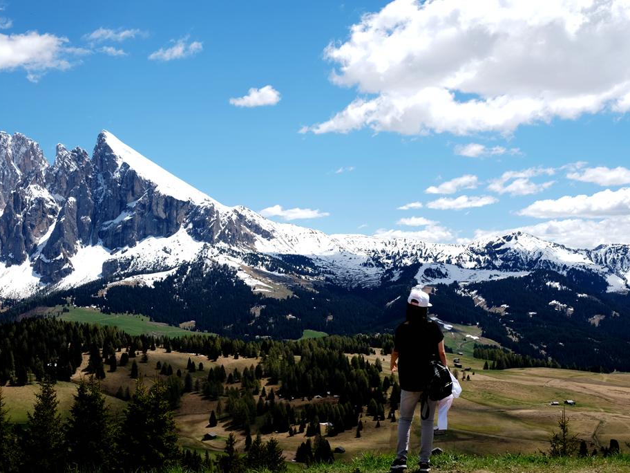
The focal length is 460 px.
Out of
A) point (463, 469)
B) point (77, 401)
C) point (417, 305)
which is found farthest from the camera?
point (77, 401)

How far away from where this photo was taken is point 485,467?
51.3 feet

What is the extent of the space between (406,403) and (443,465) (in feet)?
13.7

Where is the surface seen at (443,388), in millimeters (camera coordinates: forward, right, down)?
(12681, 3524, 4177)

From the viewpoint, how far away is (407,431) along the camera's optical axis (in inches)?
521

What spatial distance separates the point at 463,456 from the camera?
1757 centimetres

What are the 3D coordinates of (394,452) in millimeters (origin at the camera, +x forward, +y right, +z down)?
(19385, 3319, 9105)

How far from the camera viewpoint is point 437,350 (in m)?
12.8

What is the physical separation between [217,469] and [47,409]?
4416 centimetres

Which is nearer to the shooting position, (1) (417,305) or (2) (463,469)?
(1) (417,305)

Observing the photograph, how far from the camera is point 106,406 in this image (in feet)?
181

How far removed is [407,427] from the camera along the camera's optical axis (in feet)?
44.2

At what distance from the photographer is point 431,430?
13.1 metres

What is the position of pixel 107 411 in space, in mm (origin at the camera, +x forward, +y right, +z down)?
(55157, -25250, 21348)

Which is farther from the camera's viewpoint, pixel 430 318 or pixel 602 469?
pixel 602 469

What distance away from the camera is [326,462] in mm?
19393

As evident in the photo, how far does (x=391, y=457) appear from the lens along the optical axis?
1786 cm

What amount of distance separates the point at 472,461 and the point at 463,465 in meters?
1.33

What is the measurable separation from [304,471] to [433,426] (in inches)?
224

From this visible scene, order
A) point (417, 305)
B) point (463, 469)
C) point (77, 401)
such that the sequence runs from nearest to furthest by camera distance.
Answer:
point (417, 305)
point (463, 469)
point (77, 401)

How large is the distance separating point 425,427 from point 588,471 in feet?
23.2

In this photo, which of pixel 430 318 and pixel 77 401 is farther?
pixel 77 401

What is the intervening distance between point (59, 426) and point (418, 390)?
59970mm
